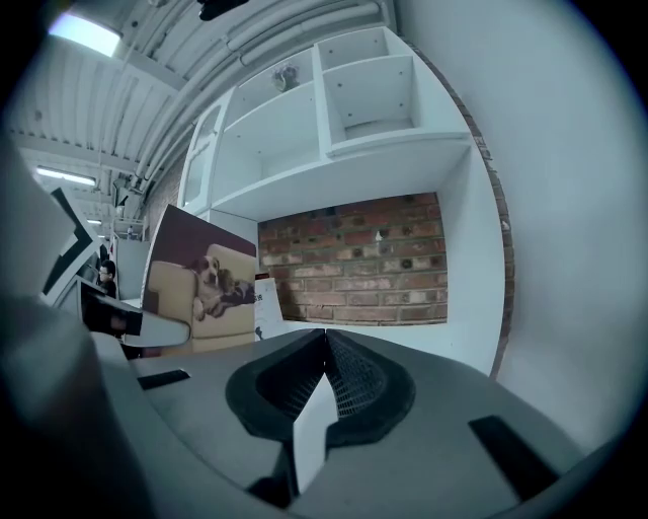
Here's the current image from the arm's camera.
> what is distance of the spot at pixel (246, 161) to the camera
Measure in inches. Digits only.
22.1
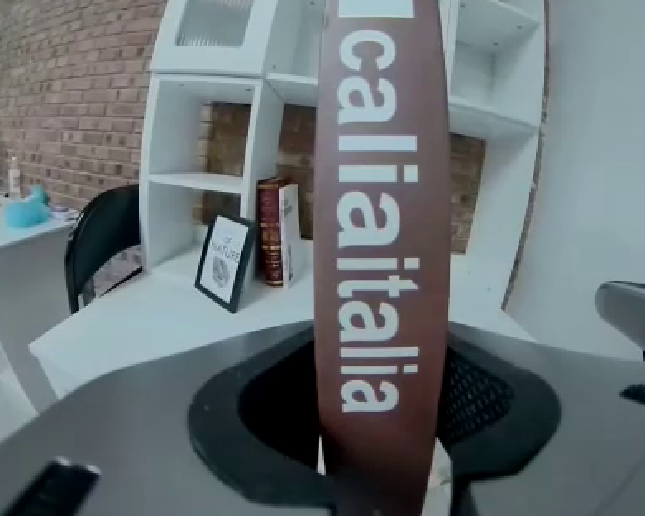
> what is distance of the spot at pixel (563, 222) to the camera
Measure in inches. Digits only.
26.1
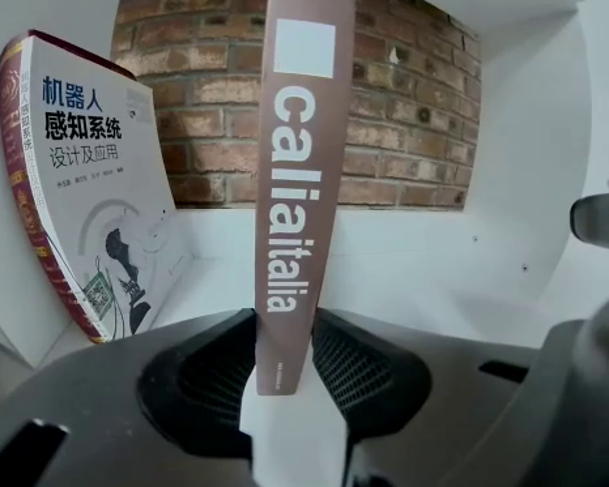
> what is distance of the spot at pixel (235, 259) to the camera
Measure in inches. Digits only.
12.0
